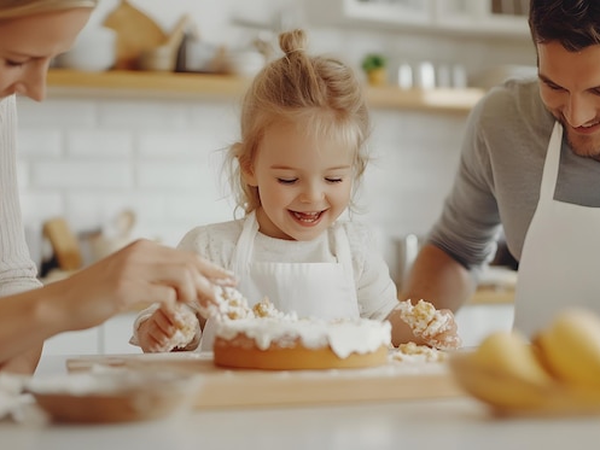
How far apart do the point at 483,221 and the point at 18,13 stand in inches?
62.9

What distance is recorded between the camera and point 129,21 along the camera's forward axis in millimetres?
4126

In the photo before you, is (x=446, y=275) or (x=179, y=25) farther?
(x=179, y=25)

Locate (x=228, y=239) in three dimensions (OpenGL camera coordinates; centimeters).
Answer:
(-15, -3, -218)

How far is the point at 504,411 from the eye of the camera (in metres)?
1.18

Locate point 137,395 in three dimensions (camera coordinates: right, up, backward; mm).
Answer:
(-174, -182, -1114)

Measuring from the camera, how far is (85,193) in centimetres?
414

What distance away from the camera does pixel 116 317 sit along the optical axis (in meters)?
3.57

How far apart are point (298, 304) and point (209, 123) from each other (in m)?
2.32

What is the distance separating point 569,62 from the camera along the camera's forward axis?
6.84 feet

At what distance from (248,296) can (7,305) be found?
2.63ft

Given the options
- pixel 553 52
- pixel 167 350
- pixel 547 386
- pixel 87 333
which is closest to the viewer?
pixel 547 386

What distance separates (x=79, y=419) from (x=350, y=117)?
1218mm

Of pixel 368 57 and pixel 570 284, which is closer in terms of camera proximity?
pixel 570 284

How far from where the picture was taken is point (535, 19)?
2.14 metres

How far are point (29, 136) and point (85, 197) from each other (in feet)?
1.04

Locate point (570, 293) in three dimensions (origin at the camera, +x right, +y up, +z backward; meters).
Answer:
(0.60, -0.15, -2.30)

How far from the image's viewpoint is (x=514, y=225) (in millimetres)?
2508

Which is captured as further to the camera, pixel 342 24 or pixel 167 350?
pixel 342 24

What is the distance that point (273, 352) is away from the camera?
151cm

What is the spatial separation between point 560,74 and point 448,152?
2694mm

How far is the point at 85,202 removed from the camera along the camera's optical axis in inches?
163

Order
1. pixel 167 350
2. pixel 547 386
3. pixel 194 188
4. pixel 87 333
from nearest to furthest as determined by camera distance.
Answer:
1. pixel 547 386
2. pixel 167 350
3. pixel 87 333
4. pixel 194 188
